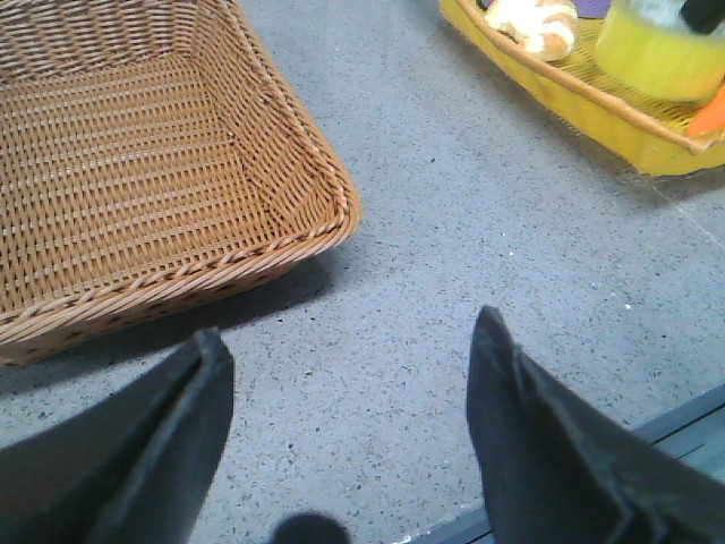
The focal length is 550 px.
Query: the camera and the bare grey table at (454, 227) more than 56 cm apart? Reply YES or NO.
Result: NO
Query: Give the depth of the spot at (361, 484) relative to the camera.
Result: 27.3 cm
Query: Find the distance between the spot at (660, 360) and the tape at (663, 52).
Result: 24.4 cm
